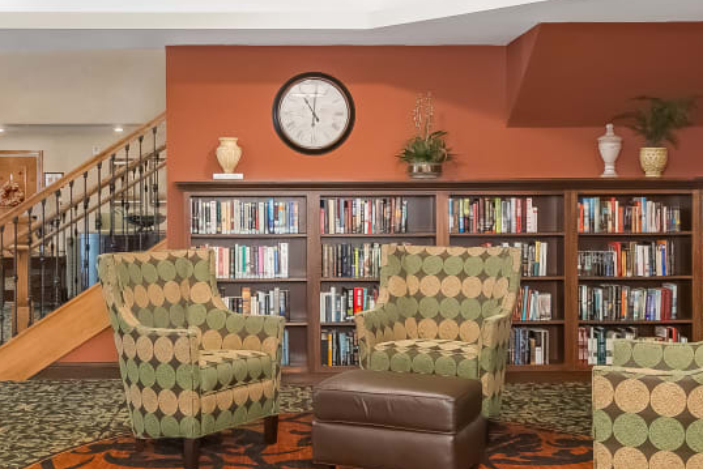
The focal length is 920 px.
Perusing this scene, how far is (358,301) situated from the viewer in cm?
711

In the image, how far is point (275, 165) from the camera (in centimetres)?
741

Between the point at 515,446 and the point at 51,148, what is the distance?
38.0 feet

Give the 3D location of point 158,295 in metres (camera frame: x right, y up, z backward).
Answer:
(-1.17, -0.37, -5.50)

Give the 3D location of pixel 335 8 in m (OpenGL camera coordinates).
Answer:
(-0.12, 1.66, -6.67)

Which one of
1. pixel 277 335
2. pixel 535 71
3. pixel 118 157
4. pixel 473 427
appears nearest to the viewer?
pixel 473 427

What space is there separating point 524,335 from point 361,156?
1.91 metres

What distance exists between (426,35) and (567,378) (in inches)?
112

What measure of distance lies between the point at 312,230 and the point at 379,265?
581 millimetres

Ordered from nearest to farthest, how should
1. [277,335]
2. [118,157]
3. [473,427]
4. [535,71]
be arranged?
[473,427] < [277,335] < [535,71] < [118,157]

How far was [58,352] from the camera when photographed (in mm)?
7093

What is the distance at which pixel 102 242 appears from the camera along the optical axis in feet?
29.6

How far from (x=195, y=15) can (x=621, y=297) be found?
12.7 ft

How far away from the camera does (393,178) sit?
24.2 feet

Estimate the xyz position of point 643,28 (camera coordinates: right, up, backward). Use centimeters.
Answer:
(207, 147, -658)

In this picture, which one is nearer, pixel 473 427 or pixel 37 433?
pixel 473 427

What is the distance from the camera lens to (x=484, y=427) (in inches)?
184

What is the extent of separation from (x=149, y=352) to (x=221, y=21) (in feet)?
9.06

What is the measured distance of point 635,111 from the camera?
742cm

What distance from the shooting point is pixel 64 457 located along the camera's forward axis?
16.2 ft

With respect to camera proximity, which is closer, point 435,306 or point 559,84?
point 435,306

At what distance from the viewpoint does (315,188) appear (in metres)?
7.02

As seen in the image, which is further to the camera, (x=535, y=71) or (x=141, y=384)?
(x=535, y=71)
